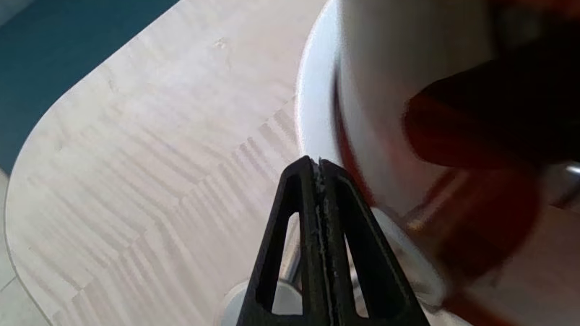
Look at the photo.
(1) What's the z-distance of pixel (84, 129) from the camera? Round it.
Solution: 0.46 m
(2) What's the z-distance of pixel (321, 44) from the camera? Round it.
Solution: 0.17 m
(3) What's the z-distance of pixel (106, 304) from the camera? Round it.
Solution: 0.38 m
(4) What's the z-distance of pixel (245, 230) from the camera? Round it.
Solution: 0.39 m
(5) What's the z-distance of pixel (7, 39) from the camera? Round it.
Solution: 1.01 m
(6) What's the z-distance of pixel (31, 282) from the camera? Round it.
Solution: 0.40 m
